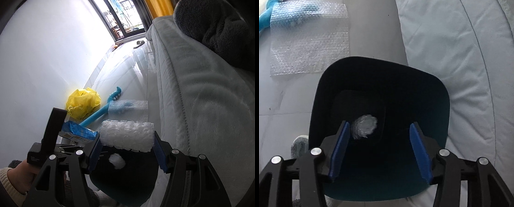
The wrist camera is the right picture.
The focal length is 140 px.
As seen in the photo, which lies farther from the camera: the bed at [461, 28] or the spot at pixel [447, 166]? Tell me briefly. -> The bed at [461, 28].
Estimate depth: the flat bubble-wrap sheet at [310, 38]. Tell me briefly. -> 397 millimeters or so.
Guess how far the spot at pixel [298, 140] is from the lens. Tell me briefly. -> About 380 millimeters from the camera.
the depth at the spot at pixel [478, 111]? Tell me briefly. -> 175 millimeters.
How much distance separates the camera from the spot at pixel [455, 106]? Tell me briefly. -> I'd estimate 220 millimeters.
